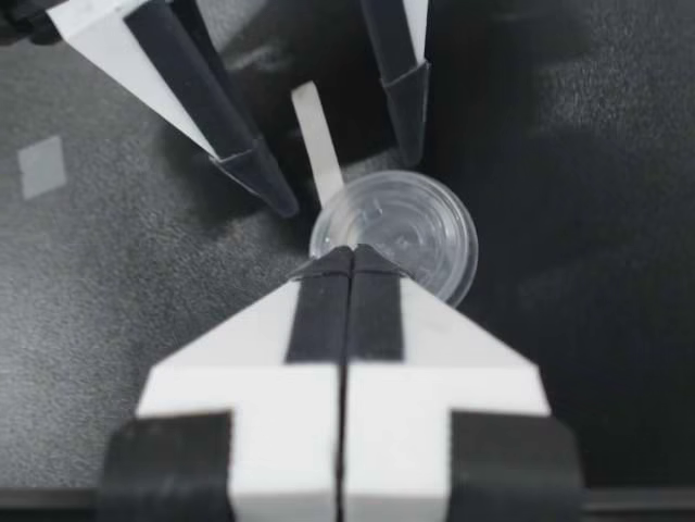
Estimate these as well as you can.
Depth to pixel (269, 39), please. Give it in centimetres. Pixel (269, 39) sits about 25.5 cm away.
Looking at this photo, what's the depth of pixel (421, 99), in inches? Somewhere near 7.7 in.
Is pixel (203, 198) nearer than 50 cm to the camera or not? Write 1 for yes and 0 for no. 1
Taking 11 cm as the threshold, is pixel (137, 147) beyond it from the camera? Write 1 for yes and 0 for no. 1
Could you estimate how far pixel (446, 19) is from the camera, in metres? That's 0.238 m.
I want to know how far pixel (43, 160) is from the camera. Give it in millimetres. 270 mm from the camera.
